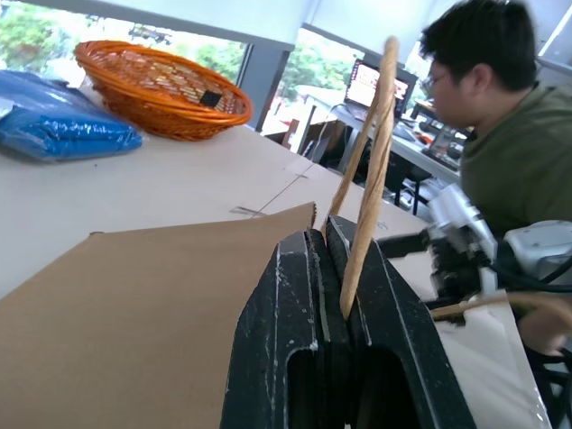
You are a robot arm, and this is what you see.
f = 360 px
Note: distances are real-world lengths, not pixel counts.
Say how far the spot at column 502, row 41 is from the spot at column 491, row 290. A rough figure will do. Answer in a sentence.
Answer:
Measured point to point, the spot at column 502, row 41 and the spot at column 491, row 290 are 25 inches apart.
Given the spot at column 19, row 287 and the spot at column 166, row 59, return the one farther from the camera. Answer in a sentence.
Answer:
Measured from the camera, the farther of the spot at column 19, row 287 and the spot at column 166, row 59 is the spot at column 166, row 59.
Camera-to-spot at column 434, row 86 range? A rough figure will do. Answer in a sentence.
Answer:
Along the camera's viewing axis, the spot at column 434, row 86 is 31 inches out.
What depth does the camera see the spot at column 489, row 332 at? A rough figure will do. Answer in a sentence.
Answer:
The range from the camera to the spot at column 489, row 332 is 18 inches.
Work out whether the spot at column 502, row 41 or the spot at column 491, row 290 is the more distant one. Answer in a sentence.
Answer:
Of the spot at column 502, row 41 and the spot at column 491, row 290, the camera is farther from the spot at column 502, row 41.
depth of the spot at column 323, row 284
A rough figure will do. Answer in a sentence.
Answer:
The distance between the lens and the spot at column 323, row 284 is 3 inches.
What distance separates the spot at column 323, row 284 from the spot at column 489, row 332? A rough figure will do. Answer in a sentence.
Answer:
In the real scene, the spot at column 323, row 284 and the spot at column 489, row 332 are separated by 19 inches, point to point.
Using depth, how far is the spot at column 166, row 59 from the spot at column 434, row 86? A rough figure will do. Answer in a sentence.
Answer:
distance from the spot at column 166, row 59 to the spot at column 434, row 86 is roughly 22 inches
